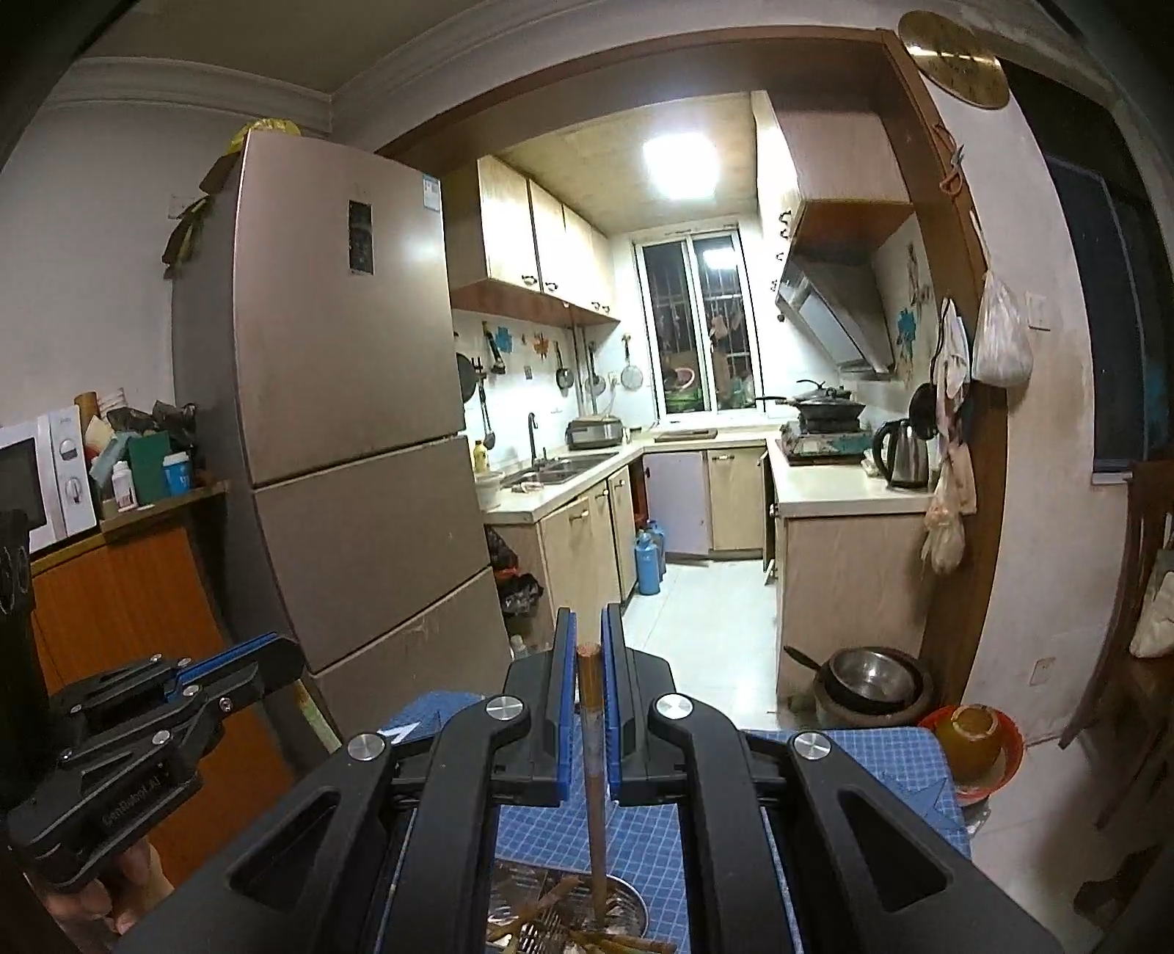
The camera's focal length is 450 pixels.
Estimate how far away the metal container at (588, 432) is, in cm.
300.0
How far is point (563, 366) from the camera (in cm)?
302.2
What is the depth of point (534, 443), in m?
2.434
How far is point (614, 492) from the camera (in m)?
2.276
